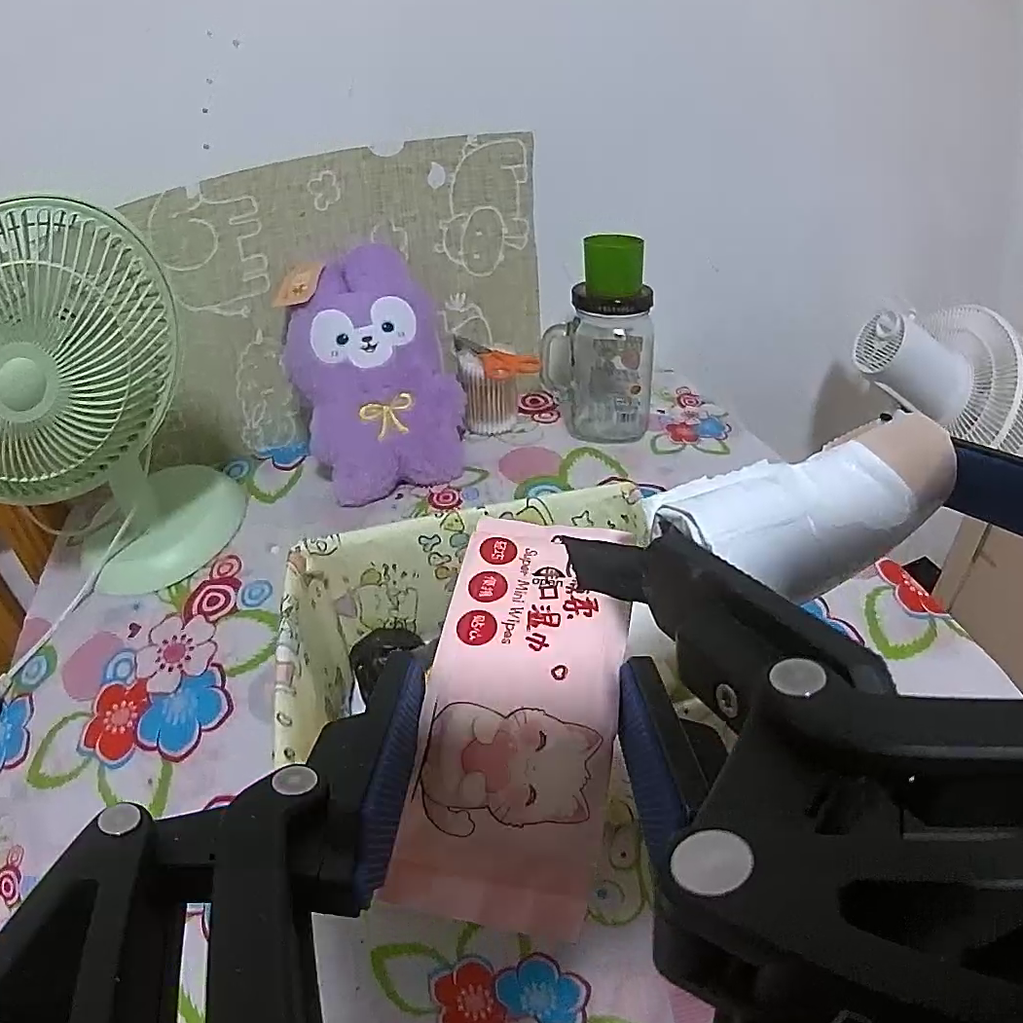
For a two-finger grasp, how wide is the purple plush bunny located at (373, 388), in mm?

Roughly 132 mm.

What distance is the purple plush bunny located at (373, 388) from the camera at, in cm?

Roughly 46.9 cm.

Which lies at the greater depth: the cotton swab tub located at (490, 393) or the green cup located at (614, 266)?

The cotton swab tub.

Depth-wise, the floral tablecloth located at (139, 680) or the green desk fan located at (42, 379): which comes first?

The green desk fan.

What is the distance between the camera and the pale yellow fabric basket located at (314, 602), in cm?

Roughly 30.3 cm.

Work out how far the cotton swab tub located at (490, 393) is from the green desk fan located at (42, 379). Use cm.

Roughly 38.8 cm.

